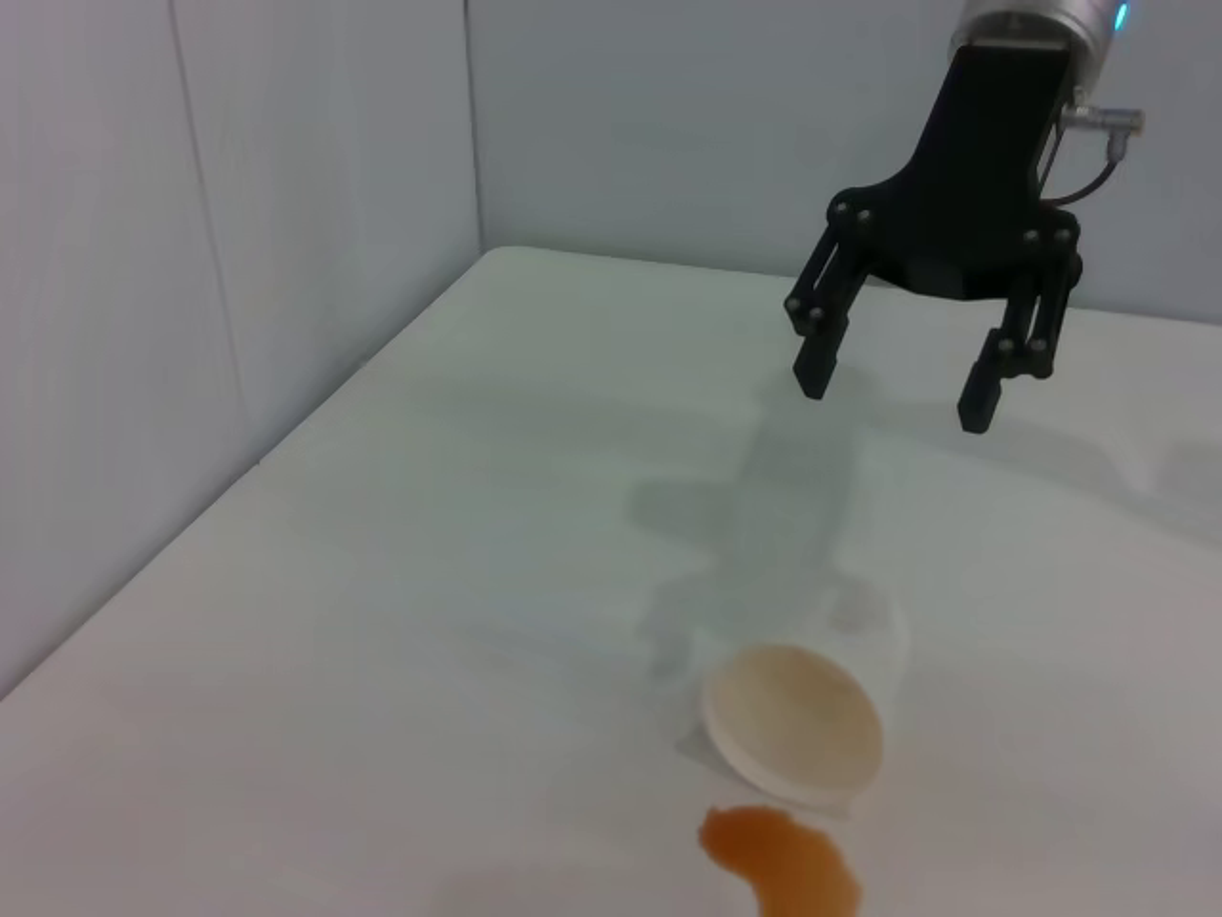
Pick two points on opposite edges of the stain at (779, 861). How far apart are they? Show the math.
Real size ≈ 5.0 cm
Endpoints: (713, 861), (844, 861)
Size in pixels = 844 - 713 = 131 px
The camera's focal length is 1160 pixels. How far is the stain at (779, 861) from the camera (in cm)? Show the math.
Depth = focal length * real size / size in pixels = 1160 * 5.0 / 131 = 44.3 cm
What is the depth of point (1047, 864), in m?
0.445
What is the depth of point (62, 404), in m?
0.517
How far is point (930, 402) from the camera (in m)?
0.765
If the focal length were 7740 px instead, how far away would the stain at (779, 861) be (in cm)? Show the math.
Depth = focal length * real size / size in pixels = 7740 * 5.0 / 131 = 295.4 cm
